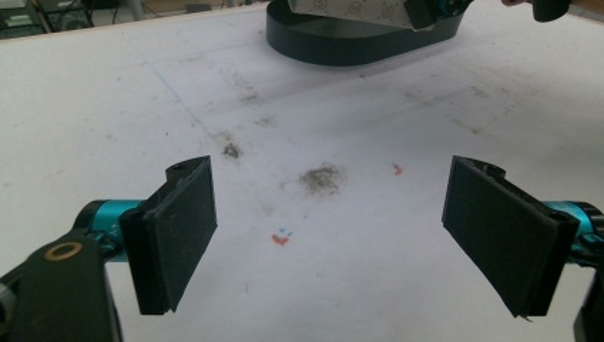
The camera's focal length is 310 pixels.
Operator: Find the distance between point column 258, row 274 and the camera. Measure in meters.
Robot: 0.153
Operator: Find the distance between point column 158, row 113 and the camera. Measure in meters.
Robot: 0.247
Operator: Find the distance between point column 0, row 117 and the camera. Measure in meters.
Robot: 0.231
Operator: Find the distance between point column 311, row 111 and the camera. Measure in meters.
Robot: 0.262
